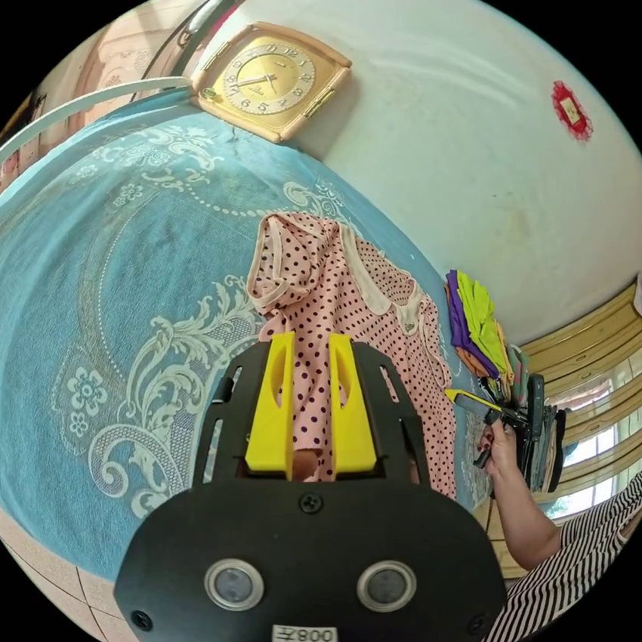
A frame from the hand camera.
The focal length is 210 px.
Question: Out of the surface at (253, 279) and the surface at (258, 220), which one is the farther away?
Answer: The surface at (258, 220)

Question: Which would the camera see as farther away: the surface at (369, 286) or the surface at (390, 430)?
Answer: The surface at (369, 286)

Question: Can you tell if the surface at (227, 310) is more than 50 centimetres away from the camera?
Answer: No

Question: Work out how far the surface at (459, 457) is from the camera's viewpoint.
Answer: 45.5 centimetres

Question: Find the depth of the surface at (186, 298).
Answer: 20.8 centimetres

